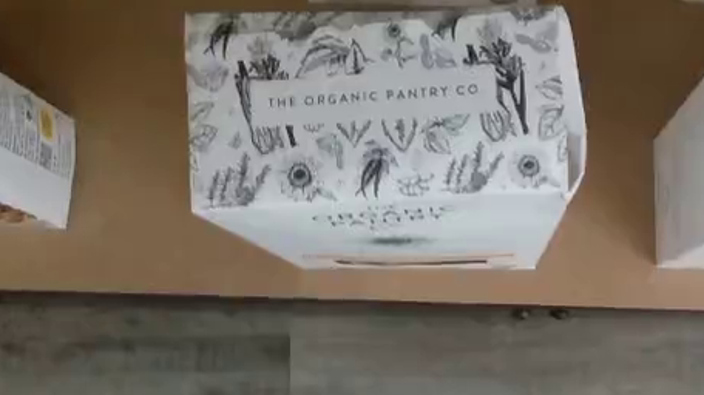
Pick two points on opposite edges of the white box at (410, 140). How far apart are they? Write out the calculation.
Real size ≈ 12.3 cm
Opposite edges: (190, 144), (584, 137)
Size in the image = √((584 − 190)² + (144 − 137)²) = 394 px
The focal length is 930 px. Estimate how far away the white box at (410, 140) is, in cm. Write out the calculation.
Distance from the camera = focal length × real size / size in the image = 930 × 12.3 / 394 = 29.0 cm
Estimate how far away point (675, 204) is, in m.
0.411
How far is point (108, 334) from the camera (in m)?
0.548
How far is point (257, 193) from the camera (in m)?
0.290
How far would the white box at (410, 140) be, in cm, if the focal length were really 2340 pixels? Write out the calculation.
Distance from the camera = focal length × real size / size in the image = 2340 × 12.3 / 394 = 73.1 cm
